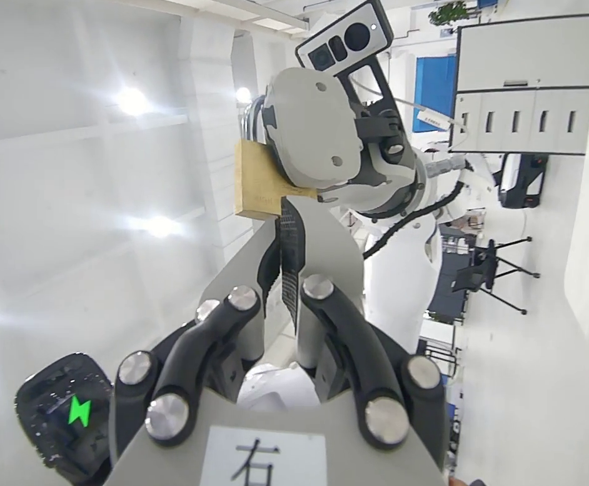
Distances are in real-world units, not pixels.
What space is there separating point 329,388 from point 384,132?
12.1 centimetres

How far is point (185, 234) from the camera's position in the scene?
3878 mm

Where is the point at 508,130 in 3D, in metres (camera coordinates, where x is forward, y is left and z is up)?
(1.549, -1.106, 0.578)

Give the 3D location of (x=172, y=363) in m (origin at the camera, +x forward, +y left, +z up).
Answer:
(0.070, 0.028, -0.028)

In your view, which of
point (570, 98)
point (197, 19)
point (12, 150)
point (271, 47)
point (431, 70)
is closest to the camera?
point (570, 98)

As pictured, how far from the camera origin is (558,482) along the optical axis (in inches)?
76.08

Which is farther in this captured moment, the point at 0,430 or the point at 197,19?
the point at 197,19

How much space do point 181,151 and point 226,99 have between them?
935 millimetres

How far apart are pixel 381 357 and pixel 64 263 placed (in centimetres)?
366.1

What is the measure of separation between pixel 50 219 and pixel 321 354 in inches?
139.76

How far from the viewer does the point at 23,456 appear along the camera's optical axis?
8.912 feet

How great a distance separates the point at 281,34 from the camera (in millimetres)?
4290

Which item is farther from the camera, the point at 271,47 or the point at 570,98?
the point at 271,47

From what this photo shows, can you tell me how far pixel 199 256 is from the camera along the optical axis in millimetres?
4112

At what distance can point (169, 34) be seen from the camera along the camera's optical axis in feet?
10.694

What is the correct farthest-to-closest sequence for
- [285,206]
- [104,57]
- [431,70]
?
1. [104,57]
2. [431,70]
3. [285,206]

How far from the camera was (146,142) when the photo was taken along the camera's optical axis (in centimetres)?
324.9

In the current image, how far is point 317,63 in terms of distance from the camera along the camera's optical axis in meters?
0.209

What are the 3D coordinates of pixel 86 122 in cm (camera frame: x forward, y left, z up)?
(279.2, 215.9, 125.0)

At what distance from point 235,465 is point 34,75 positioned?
146.63 inches

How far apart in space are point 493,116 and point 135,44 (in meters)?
3.526

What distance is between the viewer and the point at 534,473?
226.6cm

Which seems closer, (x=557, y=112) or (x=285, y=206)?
(x=285, y=206)
